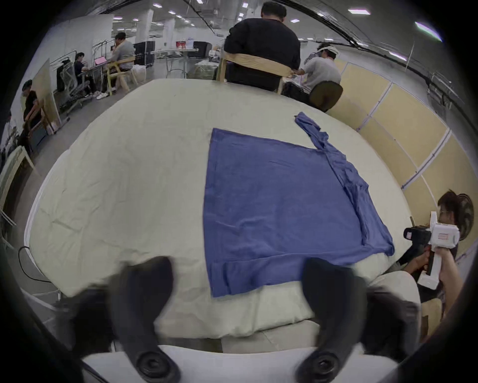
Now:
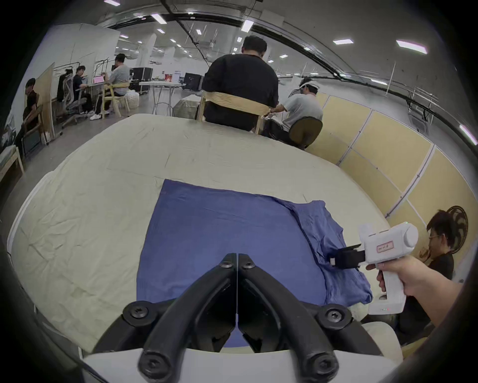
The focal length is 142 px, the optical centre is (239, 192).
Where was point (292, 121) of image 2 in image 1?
[312, 84]
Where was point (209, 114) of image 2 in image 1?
[231, 75]
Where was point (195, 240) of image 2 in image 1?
[256, 180]
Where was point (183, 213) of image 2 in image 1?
[238, 157]
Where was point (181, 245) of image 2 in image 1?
[244, 184]
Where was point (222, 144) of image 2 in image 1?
[253, 101]
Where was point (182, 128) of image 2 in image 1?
[208, 87]
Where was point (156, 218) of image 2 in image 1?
[213, 162]
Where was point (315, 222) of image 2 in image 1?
[347, 175]
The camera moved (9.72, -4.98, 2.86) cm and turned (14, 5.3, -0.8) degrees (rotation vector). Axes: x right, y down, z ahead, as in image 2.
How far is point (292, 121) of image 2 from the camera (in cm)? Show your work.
In image 1: (312, 84)
Lens distortion: too large to triangulate
Depth by eye ~ 138.4 cm
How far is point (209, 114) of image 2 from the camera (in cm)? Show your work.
In image 1: (231, 75)
Lens distortion: too large to triangulate
Depth by eye ~ 96.1 cm
